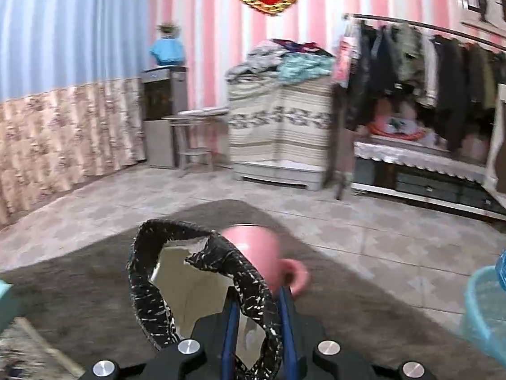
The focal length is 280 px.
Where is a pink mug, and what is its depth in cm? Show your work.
Position in the image: (256, 242)
Edge pixels: (241, 225), (300, 292)
Span in pixels = sqrt((300 - 241)^2 + (292 - 225)^2) = 89 px
Real span ≈ 9.6 cm
Depth = focal length * real span / span in pixels = 280 * 9.6 / 89 = 30.2 cm
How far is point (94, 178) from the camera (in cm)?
230.6
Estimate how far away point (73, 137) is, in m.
1.99
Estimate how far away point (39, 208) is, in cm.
181.3
